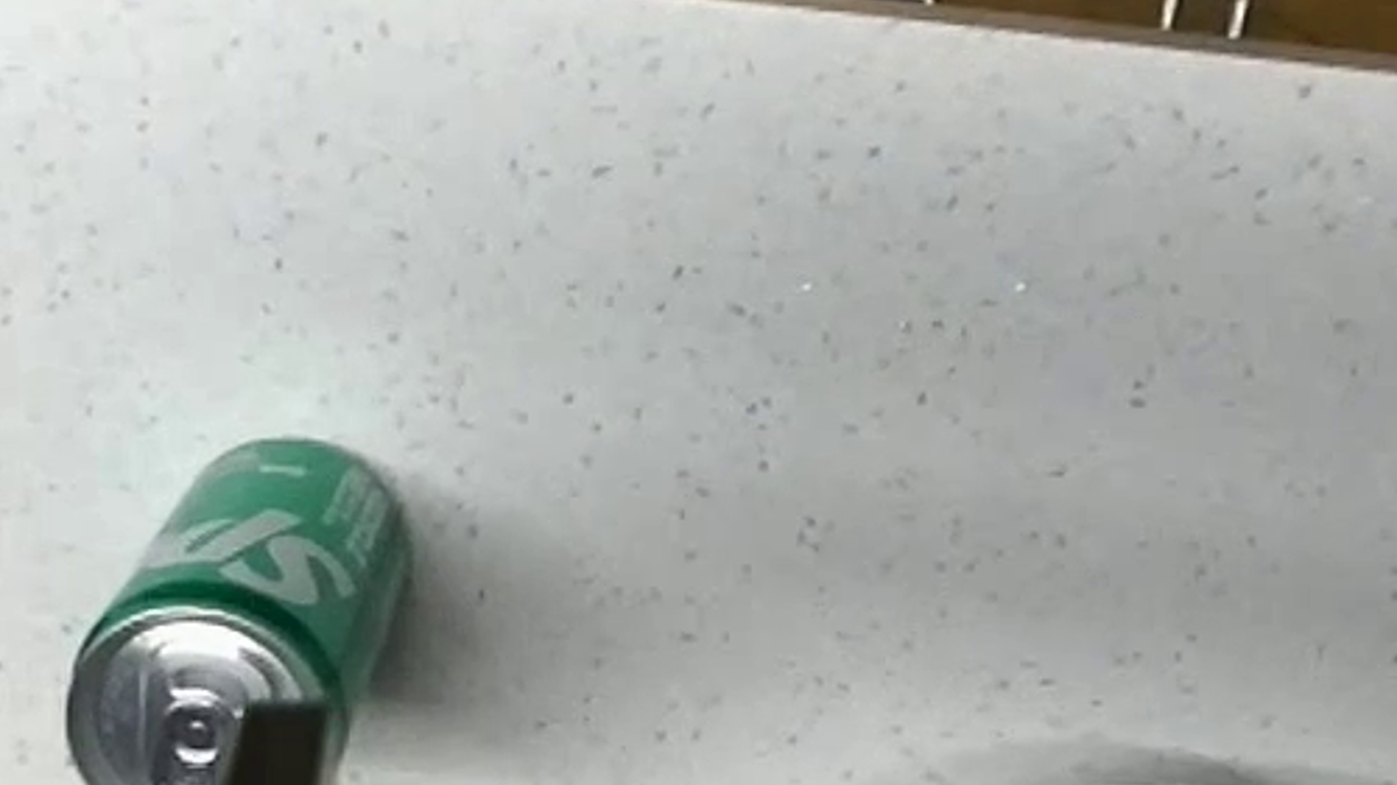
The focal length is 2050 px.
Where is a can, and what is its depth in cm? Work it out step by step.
Location: (252, 610)
Opposite edges: (138, 568), (351, 713)
Size in pixels = √((351 − 138)² + (713 − 568)²) = 258 px
True size ≈ 5.4 cm
Depth = focal length × true size / size in pixels = 2050 × 5.4 / 258 = 42.9 cm
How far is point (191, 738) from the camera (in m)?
0.41
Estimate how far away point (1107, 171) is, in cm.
45.2
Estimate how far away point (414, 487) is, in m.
0.49
